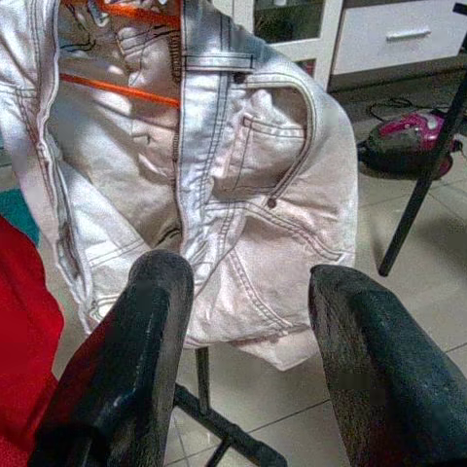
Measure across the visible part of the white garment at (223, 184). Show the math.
Actual size ≈ 30.5 cm
Opposite edges: (20, 184), (356, 184)
Size in pixels = 356 − 20 = 336 px
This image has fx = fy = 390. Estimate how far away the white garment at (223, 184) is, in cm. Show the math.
Distance from the camera = focal length × actual size ÷ size in pixels = 390 × 30.5 ÷ 336 = 35.4 cm
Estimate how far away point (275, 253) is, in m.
0.370
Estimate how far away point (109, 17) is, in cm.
31.0
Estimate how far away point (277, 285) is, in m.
0.378
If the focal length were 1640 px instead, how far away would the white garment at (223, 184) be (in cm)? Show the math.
Distance from the camera = focal length × actual size ÷ size in pixels = 1640 × 30.5 ÷ 336 = 148.9 cm
